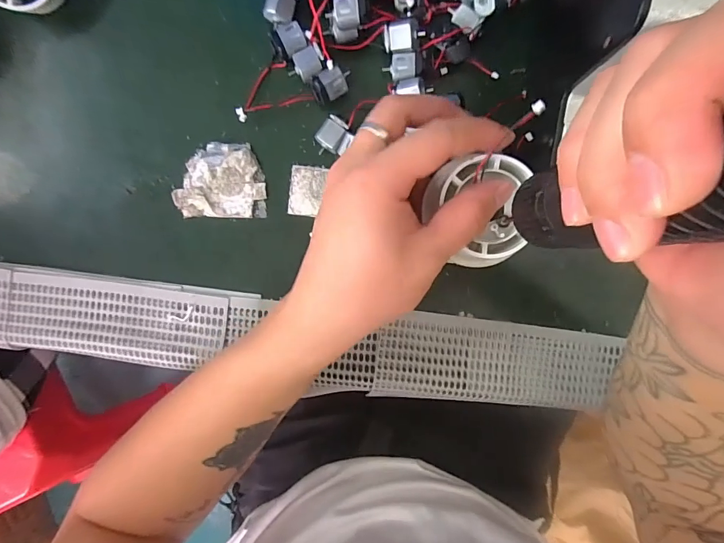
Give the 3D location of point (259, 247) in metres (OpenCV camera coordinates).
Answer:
(-0.076, -0.018, 0.311)

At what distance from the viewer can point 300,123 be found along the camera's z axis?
0.997ft

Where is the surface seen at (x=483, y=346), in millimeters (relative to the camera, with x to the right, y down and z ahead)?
(89, 55, 308)

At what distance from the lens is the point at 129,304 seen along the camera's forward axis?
31.0 centimetres

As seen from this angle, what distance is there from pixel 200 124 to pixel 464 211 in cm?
21.3

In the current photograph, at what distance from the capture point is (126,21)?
11.96 inches

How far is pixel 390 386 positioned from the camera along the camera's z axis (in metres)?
0.31

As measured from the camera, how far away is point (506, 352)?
0.31m

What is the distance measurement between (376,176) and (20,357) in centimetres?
57.5

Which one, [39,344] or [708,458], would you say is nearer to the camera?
[708,458]

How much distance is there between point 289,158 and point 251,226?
0.189 feet

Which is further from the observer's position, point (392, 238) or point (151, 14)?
point (151, 14)

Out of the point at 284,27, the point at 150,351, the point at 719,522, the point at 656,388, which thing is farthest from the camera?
the point at 150,351

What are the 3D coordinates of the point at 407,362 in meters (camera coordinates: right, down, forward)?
(0.034, 0.067, 0.309)

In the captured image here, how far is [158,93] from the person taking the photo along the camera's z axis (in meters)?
0.31

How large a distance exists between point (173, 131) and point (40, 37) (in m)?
0.12

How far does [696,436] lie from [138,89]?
0.40 meters

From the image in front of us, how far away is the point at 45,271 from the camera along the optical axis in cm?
32.2

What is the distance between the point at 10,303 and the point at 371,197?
0.30m

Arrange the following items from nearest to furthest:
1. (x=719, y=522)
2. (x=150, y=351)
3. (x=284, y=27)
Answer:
1. (x=719, y=522)
2. (x=284, y=27)
3. (x=150, y=351)

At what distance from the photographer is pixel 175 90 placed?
30.7 centimetres

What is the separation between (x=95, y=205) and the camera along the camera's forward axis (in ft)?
1.05

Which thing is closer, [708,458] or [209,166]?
[708,458]
